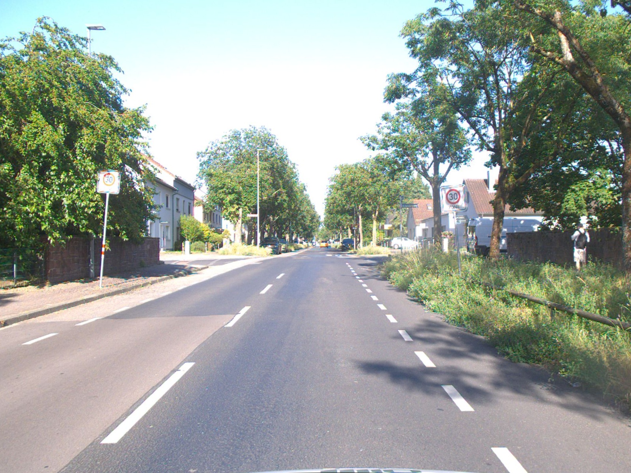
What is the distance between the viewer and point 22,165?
20383mm

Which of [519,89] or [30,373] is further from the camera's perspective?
[519,89]

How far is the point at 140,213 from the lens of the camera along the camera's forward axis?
25684 mm

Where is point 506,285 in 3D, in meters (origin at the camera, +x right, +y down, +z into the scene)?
(3.43, 0.84, 11.31)

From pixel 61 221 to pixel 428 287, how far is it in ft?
40.0

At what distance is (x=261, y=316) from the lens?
12.0 metres

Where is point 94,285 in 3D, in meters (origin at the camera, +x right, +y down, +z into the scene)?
(-7.05, 1.48, 20.56)

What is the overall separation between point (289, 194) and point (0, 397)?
64.7m

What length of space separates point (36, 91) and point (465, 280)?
1288 centimetres

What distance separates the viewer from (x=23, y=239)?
18330 millimetres

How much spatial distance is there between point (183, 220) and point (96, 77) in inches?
1888

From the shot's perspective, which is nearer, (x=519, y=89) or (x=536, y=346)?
(x=536, y=346)

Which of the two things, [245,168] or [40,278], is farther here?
[245,168]

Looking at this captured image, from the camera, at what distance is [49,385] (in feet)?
22.5

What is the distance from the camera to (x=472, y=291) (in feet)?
37.9

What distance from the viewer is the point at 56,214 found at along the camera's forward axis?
20.3m

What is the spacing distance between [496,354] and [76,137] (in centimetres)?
1485

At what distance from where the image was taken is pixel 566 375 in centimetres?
625

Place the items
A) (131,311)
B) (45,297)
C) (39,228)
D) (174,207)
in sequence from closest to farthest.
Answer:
1. (131,311)
2. (45,297)
3. (39,228)
4. (174,207)

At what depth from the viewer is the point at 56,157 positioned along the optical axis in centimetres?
1756

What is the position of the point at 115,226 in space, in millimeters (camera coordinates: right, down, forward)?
(-6941, -316, 22343)

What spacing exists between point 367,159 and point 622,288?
146ft

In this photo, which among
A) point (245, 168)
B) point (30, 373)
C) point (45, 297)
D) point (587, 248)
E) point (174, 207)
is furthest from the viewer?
point (174, 207)
